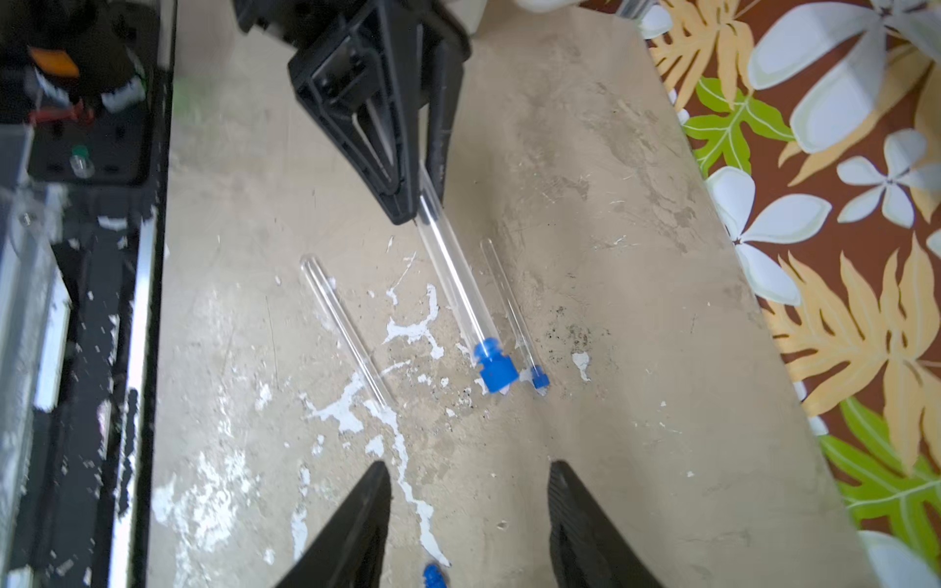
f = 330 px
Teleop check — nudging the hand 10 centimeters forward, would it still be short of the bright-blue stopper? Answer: Nope
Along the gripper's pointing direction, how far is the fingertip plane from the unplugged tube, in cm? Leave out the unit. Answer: 19.3
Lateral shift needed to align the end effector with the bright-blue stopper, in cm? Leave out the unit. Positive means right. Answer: 0.9
